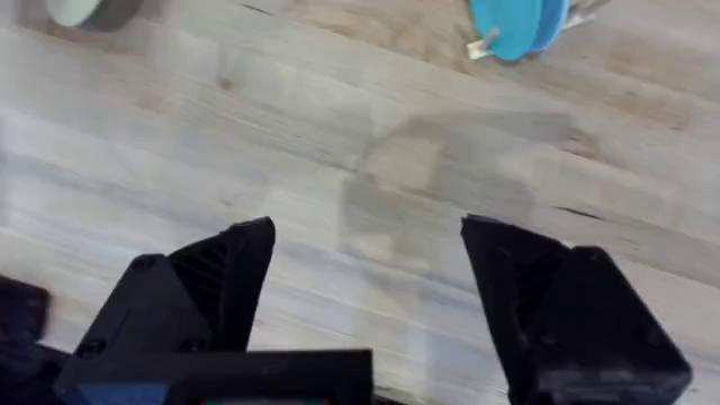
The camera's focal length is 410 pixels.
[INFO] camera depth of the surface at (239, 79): 44.3cm.
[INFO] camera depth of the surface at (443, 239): 45.7cm.
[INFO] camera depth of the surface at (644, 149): 43.4cm.
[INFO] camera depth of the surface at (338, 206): 45.8cm.
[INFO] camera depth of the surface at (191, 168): 45.9cm.
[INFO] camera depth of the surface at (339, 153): 44.9cm.
